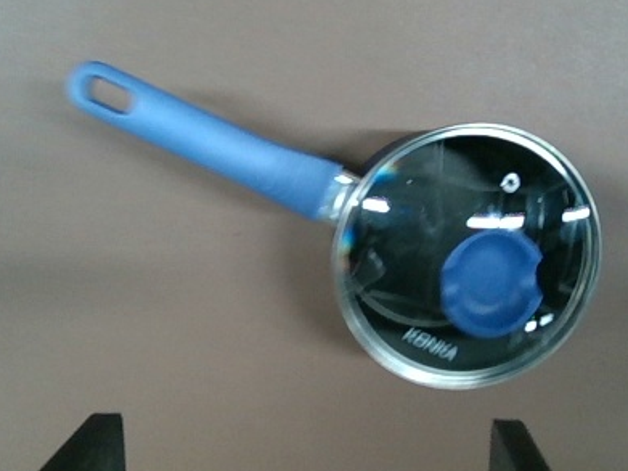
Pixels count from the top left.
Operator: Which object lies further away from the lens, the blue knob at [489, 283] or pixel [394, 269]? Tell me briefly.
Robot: pixel [394, 269]
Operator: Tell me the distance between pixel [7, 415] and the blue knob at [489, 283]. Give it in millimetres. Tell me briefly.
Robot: It's about 376 millimetres.
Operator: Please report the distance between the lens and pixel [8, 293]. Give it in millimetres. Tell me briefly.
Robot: Maybe 467 millimetres.
